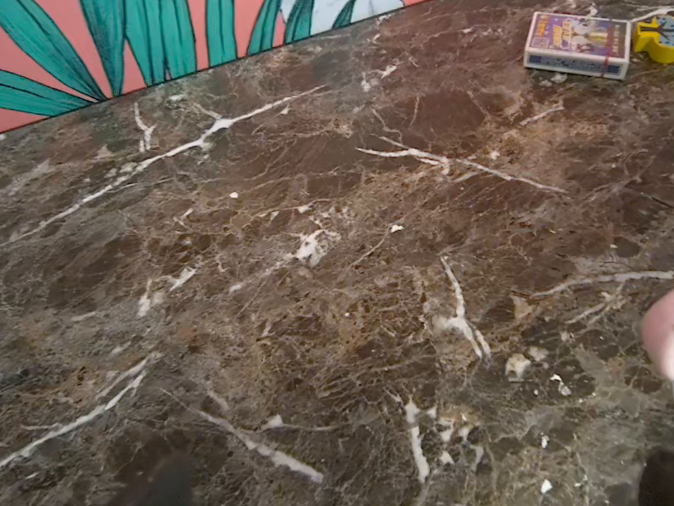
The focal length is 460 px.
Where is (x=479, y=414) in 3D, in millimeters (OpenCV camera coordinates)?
(81, 84, 256)

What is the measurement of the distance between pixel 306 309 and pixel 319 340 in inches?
0.92

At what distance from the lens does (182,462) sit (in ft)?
0.924

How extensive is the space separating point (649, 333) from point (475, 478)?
12.0cm

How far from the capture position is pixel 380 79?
424 mm

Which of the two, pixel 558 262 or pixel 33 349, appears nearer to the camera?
pixel 558 262

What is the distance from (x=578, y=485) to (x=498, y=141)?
23.5 centimetres

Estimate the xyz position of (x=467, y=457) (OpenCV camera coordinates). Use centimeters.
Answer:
(7.1, 10.1, 24.7)

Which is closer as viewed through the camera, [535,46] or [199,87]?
[535,46]

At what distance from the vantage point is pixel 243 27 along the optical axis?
0.496 meters

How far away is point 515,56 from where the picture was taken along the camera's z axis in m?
0.405

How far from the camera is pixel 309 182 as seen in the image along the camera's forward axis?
373 mm

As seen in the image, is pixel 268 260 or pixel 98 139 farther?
pixel 98 139

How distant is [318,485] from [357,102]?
290 millimetres

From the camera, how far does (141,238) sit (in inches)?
14.85

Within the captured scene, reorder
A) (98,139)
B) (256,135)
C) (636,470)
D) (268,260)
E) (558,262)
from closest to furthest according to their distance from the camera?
1. (636,470)
2. (558,262)
3. (268,260)
4. (256,135)
5. (98,139)

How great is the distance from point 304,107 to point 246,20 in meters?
0.143

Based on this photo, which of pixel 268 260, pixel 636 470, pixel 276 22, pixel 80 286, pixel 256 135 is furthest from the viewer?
pixel 276 22

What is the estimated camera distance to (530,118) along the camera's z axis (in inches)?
14.24

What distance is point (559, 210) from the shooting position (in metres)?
0.310

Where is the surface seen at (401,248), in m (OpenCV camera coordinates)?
(0.047, -0.004, 0.323)

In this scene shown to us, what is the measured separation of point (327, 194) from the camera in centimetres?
36.3

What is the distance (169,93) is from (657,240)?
444 millimetres
